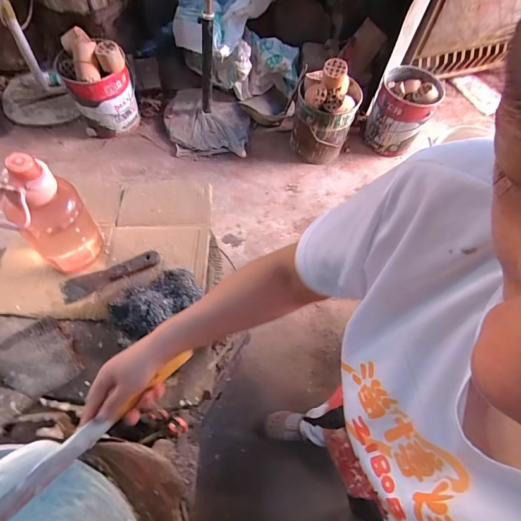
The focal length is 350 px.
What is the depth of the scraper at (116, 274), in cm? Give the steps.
Endpoints: (62, 294), (158, 253)
True span ≈ 19.5 cm
Span in the image = √((158 − 62)² + (294 − 253)²) = 104 px
Distance = focal length × true span ÷ span in the image = 350 × 19.5 ÷ 104 = 65.6 cm
